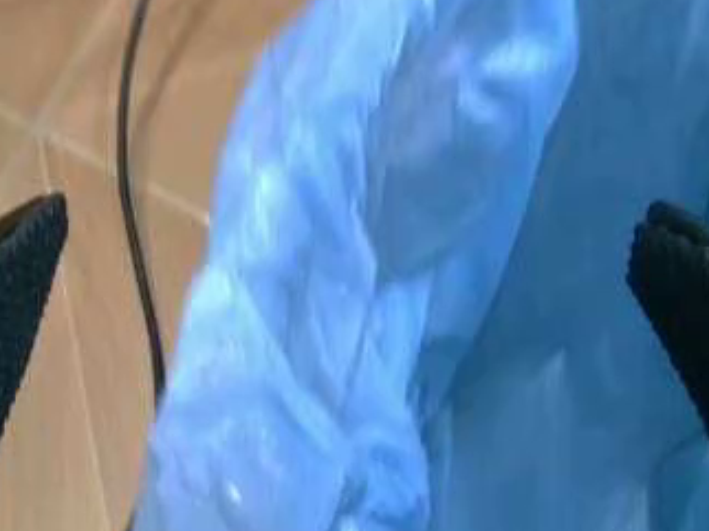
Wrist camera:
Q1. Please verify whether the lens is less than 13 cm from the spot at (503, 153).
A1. Nope

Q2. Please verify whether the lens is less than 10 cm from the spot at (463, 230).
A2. Nope

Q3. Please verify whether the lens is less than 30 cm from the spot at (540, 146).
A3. Yep

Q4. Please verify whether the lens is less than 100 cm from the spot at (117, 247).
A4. Yep

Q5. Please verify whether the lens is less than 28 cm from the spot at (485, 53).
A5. Yep

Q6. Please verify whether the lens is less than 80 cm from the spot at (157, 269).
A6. Yep

